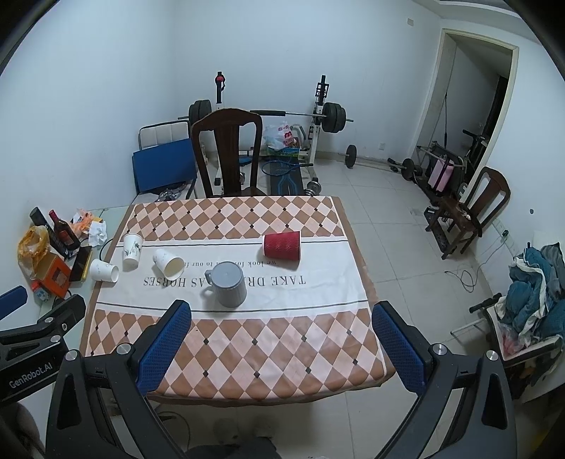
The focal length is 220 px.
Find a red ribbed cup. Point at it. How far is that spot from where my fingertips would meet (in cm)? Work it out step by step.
Where the fingertips would meet: pixel (282, 299), depth ≈ 12.9 cm
Red ribbed cup: pixel (283, 245), depth ≈ 57.9 cm
Forward = object depth - fingertip depth = 57.9 - 12.9 = 45.0 cm
Right of the fingertips ≈ 0.7 cm
Down from the fingertips ≈ -2.2 cm
Distance = √(forward² + right² + down²) = √(45.0² + 0.7² + (-2.2)²) = 45.1 cm
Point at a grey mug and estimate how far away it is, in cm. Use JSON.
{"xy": [229, 284], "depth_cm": 45.4}
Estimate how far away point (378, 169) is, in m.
2.54
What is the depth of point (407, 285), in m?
1.37
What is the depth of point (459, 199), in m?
1.69
